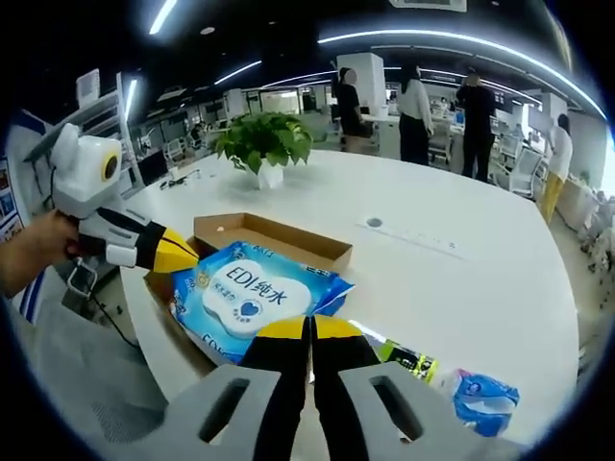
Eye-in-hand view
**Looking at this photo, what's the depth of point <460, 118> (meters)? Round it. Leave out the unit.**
3.32

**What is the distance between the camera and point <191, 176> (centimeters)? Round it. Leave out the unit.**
106

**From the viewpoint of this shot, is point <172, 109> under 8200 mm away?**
Yes

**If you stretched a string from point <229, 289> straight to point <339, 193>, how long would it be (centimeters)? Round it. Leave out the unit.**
56

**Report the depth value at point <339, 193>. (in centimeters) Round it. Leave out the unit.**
67

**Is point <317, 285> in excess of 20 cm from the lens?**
No

